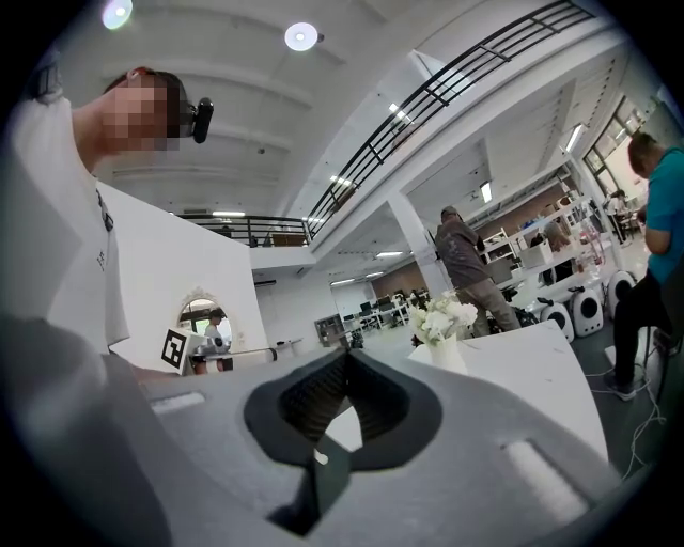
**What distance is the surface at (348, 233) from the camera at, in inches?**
115.2 inches.

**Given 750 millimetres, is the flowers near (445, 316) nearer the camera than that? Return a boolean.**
True

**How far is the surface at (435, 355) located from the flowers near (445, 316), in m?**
0.096 metres.

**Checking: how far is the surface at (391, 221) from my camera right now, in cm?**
327.6 centimetres.

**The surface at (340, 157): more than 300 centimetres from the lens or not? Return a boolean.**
True

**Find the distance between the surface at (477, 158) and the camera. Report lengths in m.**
1.918 metres.

